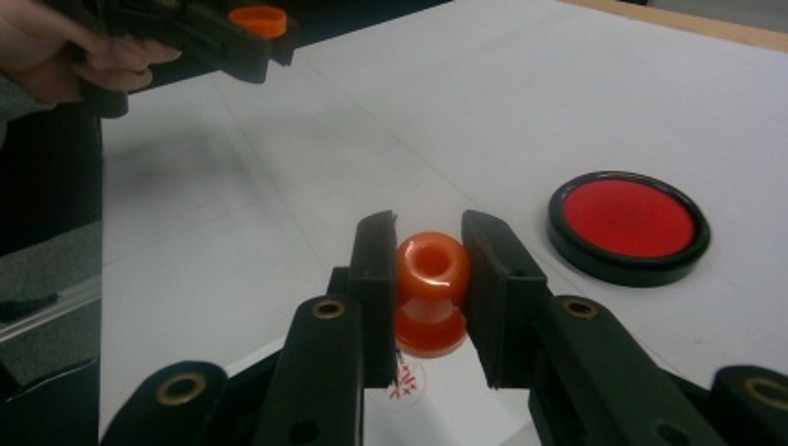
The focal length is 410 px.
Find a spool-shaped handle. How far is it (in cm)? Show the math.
Position in the image: (433, 264)
Endpoints: (431, 356), (434, 233)
Span in the image = √((434 - 431)² + (356 - 233)²) = 123 px
Physical span ≈ 2.8 cm
Depth = focal length × physical span / span in the image = 410 × 2.8 / 123 = 9.3 cm
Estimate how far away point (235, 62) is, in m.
0.188
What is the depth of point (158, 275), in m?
0.218
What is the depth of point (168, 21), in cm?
18.0
